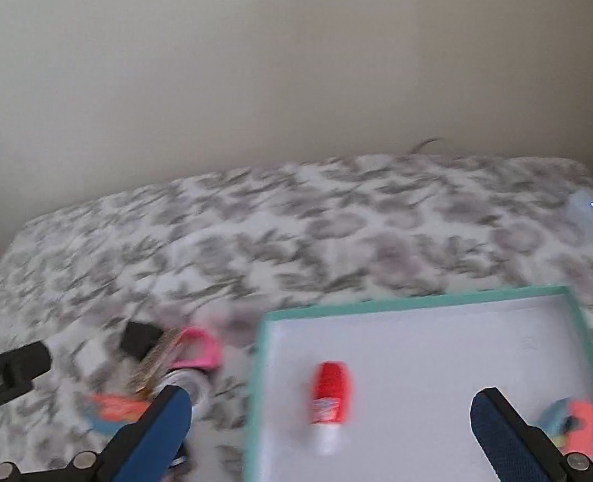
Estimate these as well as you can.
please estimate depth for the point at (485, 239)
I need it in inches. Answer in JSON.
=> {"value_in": 13.2}
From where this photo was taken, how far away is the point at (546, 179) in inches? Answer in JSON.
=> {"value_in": 15.2}
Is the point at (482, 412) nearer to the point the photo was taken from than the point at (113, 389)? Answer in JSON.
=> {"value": true}
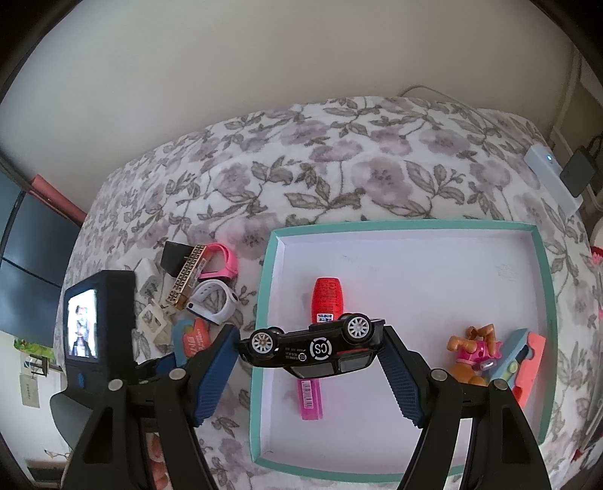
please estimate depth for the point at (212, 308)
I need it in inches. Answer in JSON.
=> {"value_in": 9.8}
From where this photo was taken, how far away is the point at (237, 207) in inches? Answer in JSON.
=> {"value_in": 11.5}
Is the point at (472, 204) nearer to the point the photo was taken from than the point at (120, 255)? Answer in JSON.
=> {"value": true}
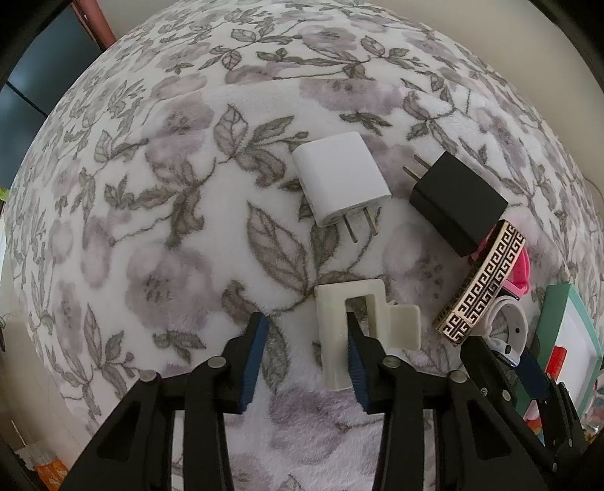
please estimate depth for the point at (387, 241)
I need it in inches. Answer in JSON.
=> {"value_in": 5.1}
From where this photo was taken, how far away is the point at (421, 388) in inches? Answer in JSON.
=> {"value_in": 2.3}
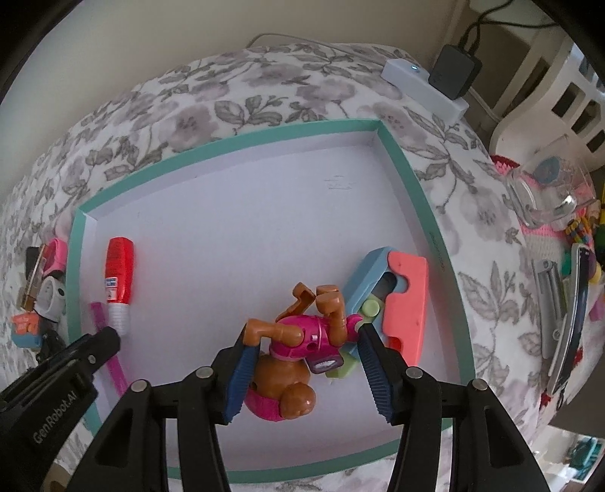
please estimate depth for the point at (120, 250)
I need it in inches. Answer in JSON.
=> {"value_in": 5.3}
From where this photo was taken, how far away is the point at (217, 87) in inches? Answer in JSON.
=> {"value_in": 8.2}
